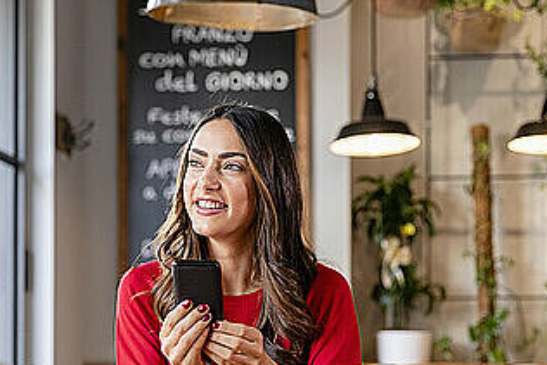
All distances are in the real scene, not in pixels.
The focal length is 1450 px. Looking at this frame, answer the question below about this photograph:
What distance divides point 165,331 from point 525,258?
407cm

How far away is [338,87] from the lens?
5613 millimetres

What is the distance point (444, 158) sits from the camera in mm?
6206

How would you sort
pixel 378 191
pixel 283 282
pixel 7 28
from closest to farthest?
1. pixel 283 282
2. pixel 7 28
3. pixel 378 191

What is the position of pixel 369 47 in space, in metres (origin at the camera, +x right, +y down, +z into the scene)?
(0.41, -0.58, 6.26)

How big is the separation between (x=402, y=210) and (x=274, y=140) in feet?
11.0

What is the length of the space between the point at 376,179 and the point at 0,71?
1.85m

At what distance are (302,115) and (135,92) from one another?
2.14 ft

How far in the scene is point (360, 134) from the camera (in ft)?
15.5

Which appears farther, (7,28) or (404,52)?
(404,52)

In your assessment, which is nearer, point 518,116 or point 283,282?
point 283,282

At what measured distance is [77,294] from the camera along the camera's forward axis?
549 cm

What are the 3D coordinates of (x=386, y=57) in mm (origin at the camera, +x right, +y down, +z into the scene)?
(485, -534, 6265)

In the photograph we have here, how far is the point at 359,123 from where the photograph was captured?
477 centimetres

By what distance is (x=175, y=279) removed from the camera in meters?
2.24

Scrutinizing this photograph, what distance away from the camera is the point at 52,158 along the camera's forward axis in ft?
16.8

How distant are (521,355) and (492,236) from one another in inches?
20.2

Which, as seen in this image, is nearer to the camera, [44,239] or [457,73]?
[44,239]

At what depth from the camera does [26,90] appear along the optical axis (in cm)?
507

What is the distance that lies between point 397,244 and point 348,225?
1.28 ft

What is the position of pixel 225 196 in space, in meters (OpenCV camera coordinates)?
(-0.08, 0.02, 2.56)

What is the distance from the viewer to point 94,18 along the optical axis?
5670 mm

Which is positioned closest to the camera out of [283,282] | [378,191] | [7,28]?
[283,282]
